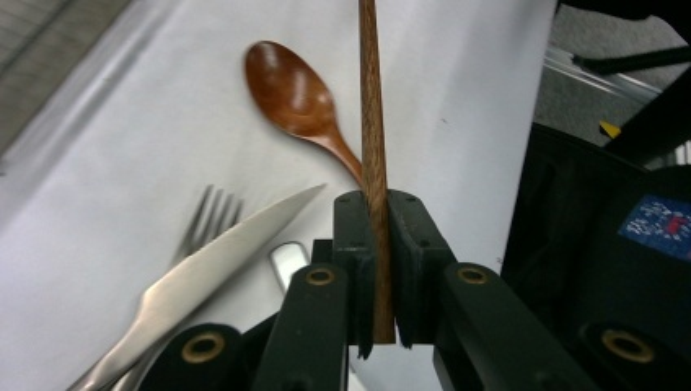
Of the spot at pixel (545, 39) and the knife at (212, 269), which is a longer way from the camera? spot at pixel (545, 39)
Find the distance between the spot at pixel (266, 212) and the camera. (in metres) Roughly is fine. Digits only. 0.17
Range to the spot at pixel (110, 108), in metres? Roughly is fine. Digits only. 0.20
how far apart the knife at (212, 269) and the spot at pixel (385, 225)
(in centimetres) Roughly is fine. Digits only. 10
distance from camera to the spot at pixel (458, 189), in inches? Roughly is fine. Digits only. 8
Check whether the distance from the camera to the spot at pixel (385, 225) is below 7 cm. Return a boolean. False
